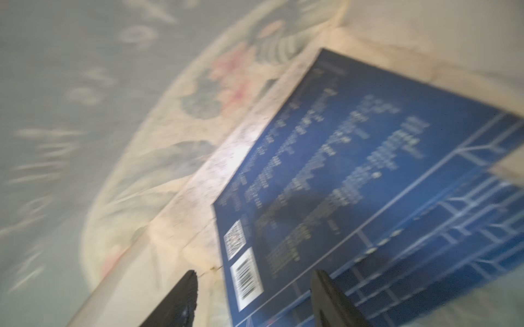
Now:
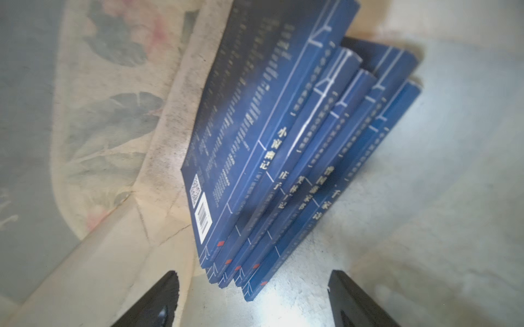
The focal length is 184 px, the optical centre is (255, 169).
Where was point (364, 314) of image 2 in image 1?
on the gripper
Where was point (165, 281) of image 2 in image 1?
on the gripper
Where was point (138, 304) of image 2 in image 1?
on the gripper
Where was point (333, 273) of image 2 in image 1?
on the gripper
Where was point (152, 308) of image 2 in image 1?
on the gripper
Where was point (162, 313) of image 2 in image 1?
on the gripper
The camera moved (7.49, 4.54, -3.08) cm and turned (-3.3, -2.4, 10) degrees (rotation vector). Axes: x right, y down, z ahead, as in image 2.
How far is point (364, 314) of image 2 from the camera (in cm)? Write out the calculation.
In image 1: it moves with the camera, so can't triangulate
Depth: about 6.5 cm
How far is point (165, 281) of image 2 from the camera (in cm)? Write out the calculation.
In image 1: it moves with the camera, so can't triangulate
Depth: about 8.1 cm
